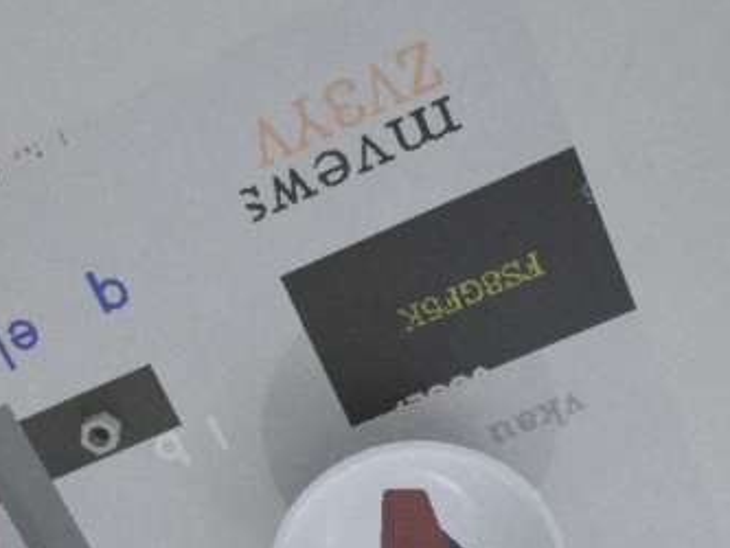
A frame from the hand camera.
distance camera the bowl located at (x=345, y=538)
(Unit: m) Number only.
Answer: 0.307
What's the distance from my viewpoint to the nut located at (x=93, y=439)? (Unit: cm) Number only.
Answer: 28.8
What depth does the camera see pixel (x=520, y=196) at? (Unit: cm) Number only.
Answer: 28.3
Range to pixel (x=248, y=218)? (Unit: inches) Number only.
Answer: 10.9
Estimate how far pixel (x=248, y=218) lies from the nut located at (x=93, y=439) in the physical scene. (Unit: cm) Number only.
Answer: 10.3
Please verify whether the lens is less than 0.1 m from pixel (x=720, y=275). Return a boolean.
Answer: False
